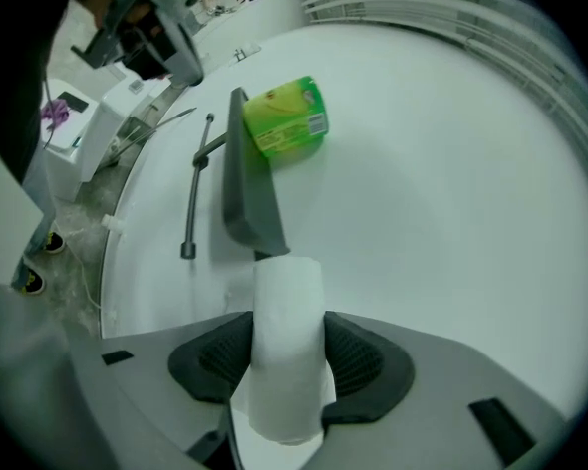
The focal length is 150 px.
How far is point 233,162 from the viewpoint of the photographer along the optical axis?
115 millimetres

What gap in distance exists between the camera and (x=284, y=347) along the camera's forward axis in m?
0.072

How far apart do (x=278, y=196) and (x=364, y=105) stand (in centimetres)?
24.8

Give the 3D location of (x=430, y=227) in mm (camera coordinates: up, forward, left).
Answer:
(9, 136, -152)

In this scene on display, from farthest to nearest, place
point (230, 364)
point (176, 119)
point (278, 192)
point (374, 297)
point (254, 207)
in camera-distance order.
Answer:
point (176, 119) → point (278, 192) → point (374, 297) → point (254, 207) → point (230, 364)

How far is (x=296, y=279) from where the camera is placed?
0.093 metres

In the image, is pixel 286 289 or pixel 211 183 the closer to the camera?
pixel 286 289

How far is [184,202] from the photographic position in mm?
285

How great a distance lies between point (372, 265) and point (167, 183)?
533mm

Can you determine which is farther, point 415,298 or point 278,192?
point 278,192

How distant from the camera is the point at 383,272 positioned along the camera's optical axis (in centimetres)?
14.0

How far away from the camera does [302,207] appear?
0.626 ft

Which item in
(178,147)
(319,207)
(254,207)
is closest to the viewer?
(254,207)

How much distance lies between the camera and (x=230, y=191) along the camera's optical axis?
10.5cm

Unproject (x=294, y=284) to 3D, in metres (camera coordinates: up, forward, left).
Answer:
(-0.031, 0.091, 0.000)

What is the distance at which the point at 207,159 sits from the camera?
0.180 metres

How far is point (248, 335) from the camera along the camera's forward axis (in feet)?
0.267

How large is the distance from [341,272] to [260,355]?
0.364 ft

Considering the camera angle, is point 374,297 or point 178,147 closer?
point 374,297

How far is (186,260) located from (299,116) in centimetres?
28.6

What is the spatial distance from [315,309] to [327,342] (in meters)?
0.023

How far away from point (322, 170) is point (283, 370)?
0.712 ft

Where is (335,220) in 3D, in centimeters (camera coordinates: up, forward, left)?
(1.7, 17.2, -4.8)
